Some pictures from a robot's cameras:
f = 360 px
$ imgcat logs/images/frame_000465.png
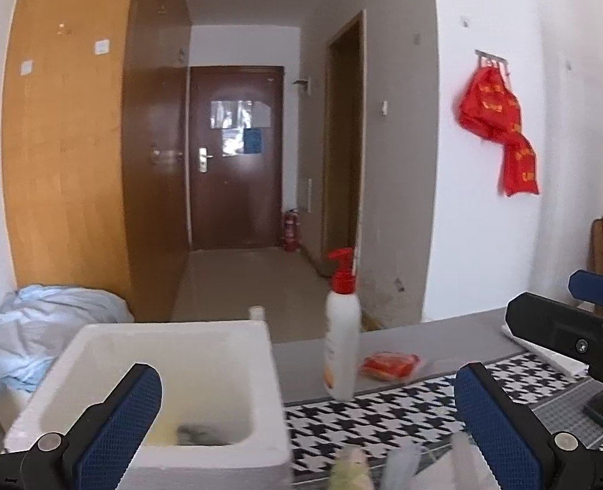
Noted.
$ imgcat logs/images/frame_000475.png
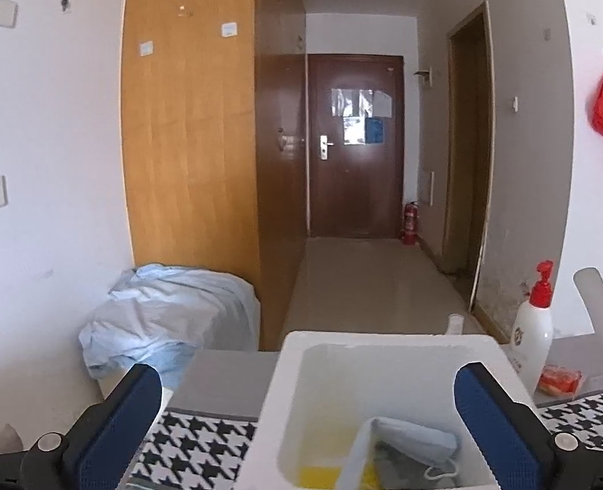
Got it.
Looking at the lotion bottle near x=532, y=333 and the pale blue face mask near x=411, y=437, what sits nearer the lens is the pale blue face mask.
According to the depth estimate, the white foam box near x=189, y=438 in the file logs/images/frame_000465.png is 1.0ft from the camera.
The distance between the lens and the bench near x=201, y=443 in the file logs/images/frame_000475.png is 1.1ft.
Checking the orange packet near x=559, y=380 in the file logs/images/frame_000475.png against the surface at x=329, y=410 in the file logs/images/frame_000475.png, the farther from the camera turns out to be the orange packet near x=559, y=380 in the file logs/images/frame_000475.png.
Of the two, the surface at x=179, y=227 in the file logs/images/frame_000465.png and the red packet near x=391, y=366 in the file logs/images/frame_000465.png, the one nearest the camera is the red packet near x=391, y=366 in the file logs/images/frame_000465.png.
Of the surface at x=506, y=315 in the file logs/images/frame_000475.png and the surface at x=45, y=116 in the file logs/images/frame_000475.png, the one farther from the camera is the surface at x=506, y=315 in the file logs/images/frame_000475.png.
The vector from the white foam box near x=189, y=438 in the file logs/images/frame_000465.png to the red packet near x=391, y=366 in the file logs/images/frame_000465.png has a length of 1.0ft.
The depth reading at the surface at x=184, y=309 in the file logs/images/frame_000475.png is 3.8ft.
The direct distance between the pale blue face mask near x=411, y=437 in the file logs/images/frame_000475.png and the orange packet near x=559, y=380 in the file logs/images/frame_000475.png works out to 1.0ft.
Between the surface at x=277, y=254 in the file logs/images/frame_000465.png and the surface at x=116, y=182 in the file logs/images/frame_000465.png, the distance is 8.6ft.
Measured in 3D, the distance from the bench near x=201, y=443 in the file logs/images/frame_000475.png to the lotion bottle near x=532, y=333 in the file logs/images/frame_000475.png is 1.3ft.
